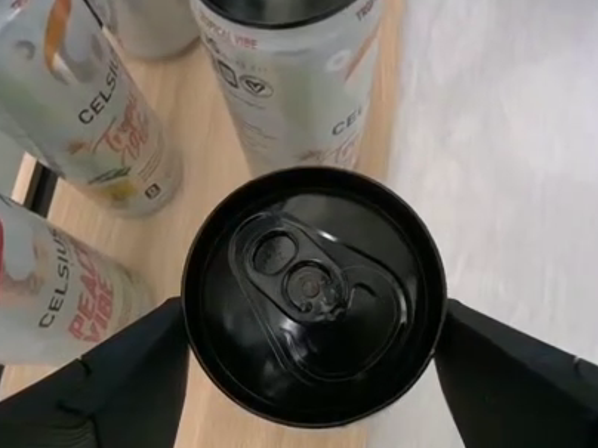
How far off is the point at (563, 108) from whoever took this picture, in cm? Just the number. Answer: 30.4
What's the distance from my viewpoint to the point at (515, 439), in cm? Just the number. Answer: 7.7
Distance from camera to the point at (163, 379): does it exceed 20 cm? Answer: No.
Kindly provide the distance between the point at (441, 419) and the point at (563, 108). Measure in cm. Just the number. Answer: 20.0
